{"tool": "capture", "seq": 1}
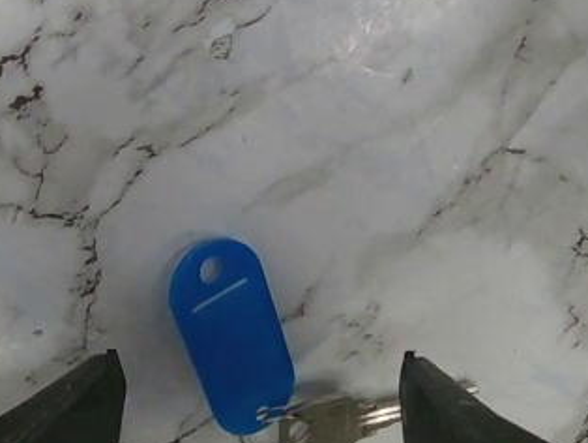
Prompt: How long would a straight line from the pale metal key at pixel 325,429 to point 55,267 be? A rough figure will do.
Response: I'd say 0.08 meters.

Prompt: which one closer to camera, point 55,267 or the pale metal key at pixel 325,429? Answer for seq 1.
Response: Point 55,267 sits closer.

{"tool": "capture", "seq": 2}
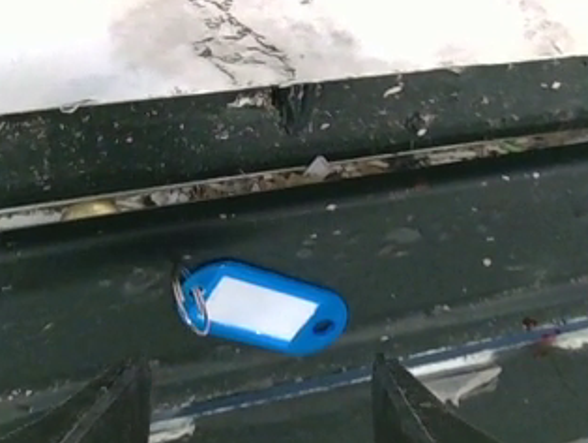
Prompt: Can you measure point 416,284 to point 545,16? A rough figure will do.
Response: Roughly 0.08 meters.

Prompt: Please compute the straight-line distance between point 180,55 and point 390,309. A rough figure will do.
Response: About 0.09 meters, straight-line.

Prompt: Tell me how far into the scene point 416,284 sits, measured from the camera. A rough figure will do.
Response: 0.20 meters.

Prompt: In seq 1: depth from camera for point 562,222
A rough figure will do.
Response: The depth is 0.17 meters.

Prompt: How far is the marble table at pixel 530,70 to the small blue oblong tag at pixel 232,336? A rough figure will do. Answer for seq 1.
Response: Somewhere around 0.09 meters.

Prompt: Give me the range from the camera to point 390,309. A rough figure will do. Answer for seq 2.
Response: The depth is 0.20 meters.

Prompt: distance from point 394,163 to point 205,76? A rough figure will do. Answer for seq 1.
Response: The distance is about 0.04 meters.

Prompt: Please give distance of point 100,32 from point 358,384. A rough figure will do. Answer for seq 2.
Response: My estimate is 0.12 meters.

